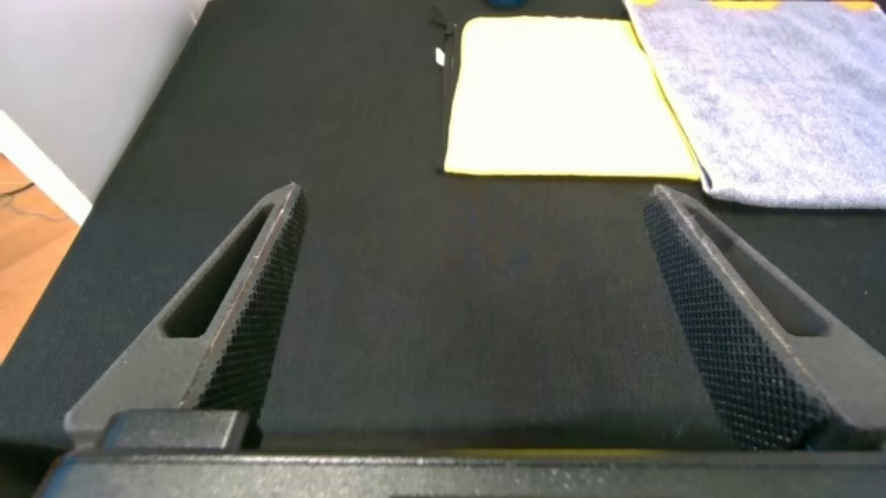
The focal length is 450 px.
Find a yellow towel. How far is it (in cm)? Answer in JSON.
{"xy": [561, 97], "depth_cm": 47.0}
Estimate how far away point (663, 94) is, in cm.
47.3
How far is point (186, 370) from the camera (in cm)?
7.1
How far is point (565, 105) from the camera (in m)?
0.463
